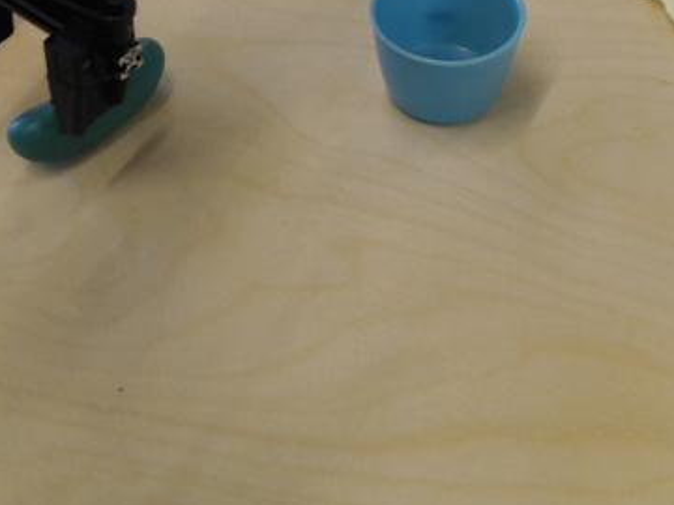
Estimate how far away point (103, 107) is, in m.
0.411
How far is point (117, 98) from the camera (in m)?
0.412
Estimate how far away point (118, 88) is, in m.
0.409
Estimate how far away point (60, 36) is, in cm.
36.9
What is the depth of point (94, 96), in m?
0.403
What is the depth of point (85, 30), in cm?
36.9
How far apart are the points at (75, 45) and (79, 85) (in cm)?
1.6
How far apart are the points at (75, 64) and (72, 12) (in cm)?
2.2
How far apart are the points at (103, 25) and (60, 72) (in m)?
0.023
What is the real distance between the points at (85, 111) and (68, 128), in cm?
1.5
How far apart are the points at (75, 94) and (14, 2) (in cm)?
4.0
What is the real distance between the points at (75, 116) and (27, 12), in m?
0.039
